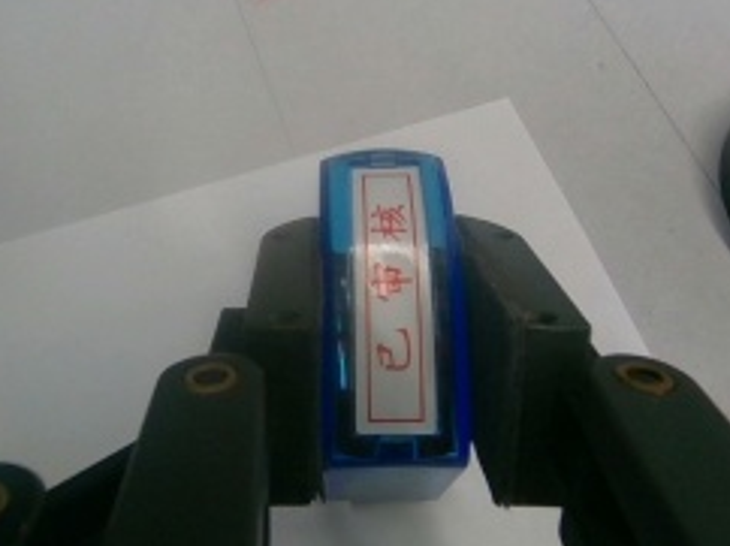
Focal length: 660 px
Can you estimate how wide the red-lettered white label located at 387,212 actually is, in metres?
About 0.010 m.
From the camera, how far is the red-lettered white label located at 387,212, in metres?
About 0.092 m.
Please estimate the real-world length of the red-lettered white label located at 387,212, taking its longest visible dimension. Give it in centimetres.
About 3.7 cm.
